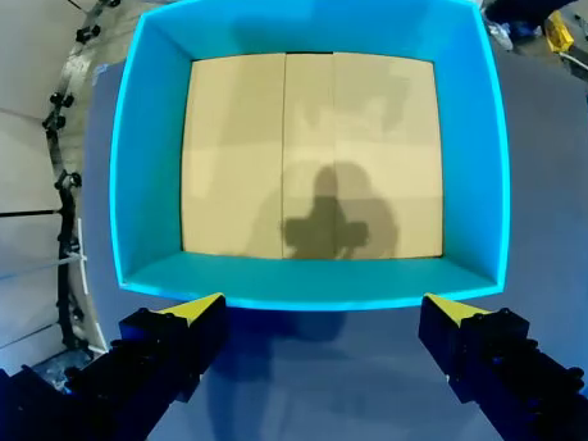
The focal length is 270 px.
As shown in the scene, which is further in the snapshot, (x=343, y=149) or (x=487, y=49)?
(x=343, y=149)

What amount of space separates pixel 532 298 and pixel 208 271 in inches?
19.81

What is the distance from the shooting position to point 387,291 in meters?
0.22

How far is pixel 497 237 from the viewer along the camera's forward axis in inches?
7.68

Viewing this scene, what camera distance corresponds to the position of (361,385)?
360 millimetres

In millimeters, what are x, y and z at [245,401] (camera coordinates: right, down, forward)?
(-92, 311, 385)

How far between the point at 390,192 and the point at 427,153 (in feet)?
0.25

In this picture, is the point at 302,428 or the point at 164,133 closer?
the point at 164,133

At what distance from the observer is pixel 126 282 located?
229 millimetres

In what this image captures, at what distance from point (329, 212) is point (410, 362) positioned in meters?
0.27

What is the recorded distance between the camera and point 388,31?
0.25 metres

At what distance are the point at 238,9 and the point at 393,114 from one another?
0.23 meters

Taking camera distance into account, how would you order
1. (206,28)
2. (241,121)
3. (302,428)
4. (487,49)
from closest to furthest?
(487,49), (206,28), (241,121), (302,428)

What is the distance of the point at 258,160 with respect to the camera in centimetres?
34.0

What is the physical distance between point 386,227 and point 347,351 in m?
0.19

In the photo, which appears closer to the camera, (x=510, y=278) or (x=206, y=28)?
(x=206, y=28)

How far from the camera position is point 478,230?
0.23m

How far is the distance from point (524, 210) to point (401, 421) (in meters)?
0.42

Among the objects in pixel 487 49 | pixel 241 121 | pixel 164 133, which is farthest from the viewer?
pixel 241 121

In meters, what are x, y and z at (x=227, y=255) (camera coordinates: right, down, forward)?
(-0.090, 0.048, 0.355)

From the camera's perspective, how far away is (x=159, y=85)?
27.3 cm

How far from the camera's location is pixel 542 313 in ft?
1.03

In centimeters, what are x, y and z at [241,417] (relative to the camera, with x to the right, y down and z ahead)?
(-10.6, 35.6, 39.0)
